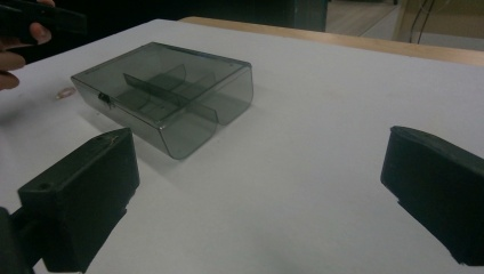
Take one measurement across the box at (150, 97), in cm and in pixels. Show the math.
Actual span ≈ 19.8 cm
Edge pixels: (72, 80), (237, 116)
Span in pixels = √((237 - 72)² + (116 - 80)²) = 169 px
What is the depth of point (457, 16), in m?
1.124
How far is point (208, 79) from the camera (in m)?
0.319
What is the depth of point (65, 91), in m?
0.383
